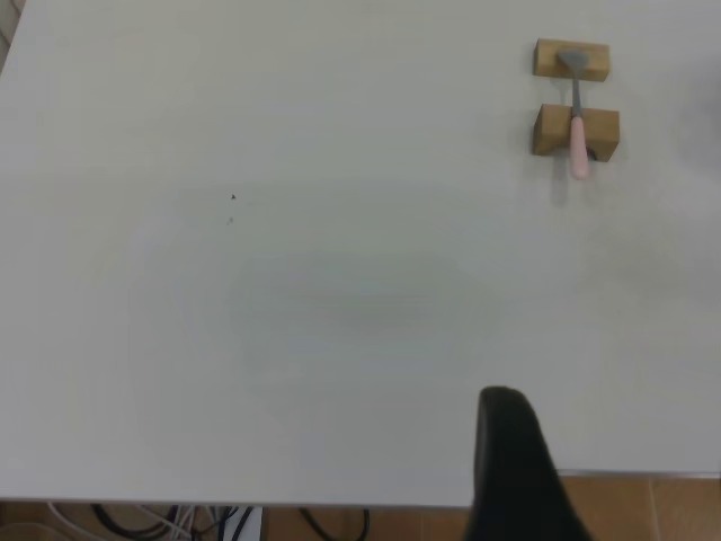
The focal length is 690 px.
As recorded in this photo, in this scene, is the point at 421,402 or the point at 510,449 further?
the point at 421,402

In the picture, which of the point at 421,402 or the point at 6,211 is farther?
the point at 6,211

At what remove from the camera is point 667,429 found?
0.47m

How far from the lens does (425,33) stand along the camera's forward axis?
62.6 cm

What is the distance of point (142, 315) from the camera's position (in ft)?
1.67

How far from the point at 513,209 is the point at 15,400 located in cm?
39.0

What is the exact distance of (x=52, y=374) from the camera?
49.0cm

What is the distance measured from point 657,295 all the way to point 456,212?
0.16 meters

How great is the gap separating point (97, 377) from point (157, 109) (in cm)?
23.6

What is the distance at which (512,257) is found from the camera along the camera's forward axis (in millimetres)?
528

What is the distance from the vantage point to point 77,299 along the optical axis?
51.5cm

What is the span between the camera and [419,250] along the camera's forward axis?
1.741 ft

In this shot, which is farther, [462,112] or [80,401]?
[462,112]

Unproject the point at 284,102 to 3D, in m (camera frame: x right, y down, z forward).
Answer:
(-0.072, -0.152, 0.594)

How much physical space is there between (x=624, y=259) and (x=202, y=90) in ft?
1.23

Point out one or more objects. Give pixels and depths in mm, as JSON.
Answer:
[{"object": "pink spoon", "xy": [577, 141], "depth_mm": 523}]

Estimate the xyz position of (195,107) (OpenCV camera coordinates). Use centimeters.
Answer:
(-14.7, -14.6, 59.2)

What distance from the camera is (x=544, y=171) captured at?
0.56 metres
